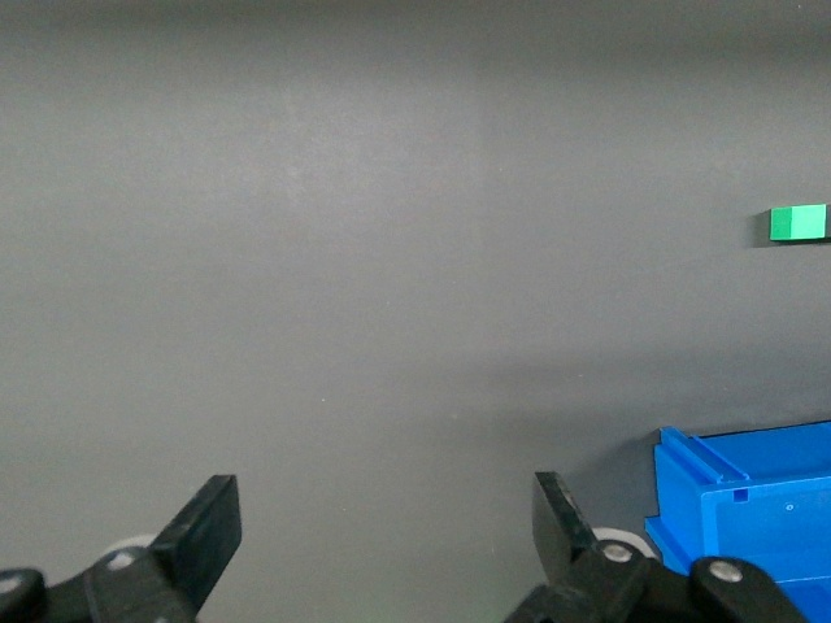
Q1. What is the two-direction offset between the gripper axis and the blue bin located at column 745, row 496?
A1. Shift 31.2 centimetres right and 13.0 centimetres down.

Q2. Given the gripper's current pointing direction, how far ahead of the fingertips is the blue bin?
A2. Approximately 28.8 centimetres.

